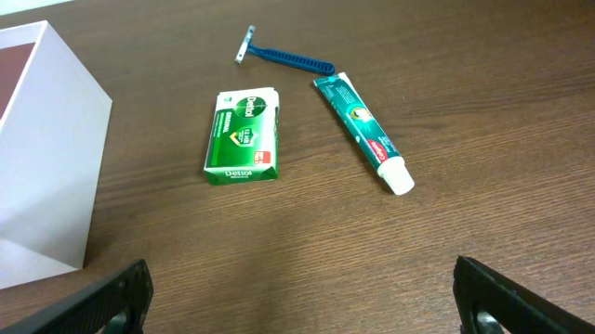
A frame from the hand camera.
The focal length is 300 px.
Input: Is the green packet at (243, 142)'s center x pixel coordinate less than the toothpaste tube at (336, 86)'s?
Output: yes
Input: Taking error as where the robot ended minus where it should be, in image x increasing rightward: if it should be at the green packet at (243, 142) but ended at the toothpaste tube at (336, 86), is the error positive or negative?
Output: positive
